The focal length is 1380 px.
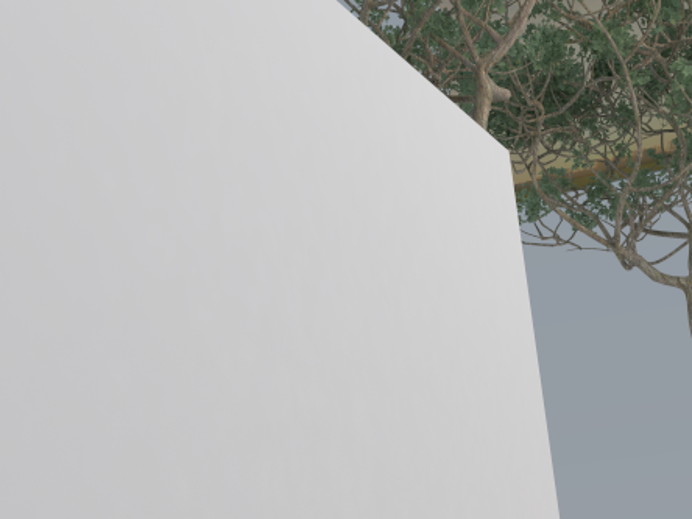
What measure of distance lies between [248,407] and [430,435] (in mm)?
1341

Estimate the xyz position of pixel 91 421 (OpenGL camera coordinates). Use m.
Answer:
(-0.40, -0.26, -2.18)

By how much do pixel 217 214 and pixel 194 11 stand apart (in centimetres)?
42

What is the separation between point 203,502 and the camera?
2504 mm

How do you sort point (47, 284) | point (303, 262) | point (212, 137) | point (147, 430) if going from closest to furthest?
point (47, 284) < point (147, 430) < point (212, 137) < point (303, 262)

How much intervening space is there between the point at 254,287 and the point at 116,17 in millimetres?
666

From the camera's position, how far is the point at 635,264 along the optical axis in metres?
14.0

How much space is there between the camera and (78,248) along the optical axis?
2.25 meters

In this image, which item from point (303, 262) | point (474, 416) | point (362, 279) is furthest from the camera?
point (474, 416)

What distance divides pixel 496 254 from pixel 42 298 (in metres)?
3.40

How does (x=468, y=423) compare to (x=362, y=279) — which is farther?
(x=468, y=423)

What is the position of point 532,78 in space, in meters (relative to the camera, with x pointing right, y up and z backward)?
(1.90, 1.83, -14.29)

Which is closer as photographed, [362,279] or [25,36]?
[25,36]

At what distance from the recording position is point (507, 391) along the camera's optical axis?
5125mm

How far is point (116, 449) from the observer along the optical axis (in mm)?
2234

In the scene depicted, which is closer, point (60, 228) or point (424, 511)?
point (60, 228)

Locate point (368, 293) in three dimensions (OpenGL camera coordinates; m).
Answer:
(0.06, -0.09, -3.69)

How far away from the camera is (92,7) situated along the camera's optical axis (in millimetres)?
2462

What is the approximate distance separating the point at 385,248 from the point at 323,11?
669mm

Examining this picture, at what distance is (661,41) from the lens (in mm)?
15150

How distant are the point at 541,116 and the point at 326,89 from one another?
32.4ft

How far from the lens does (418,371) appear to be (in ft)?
13.2

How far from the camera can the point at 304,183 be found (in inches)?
132
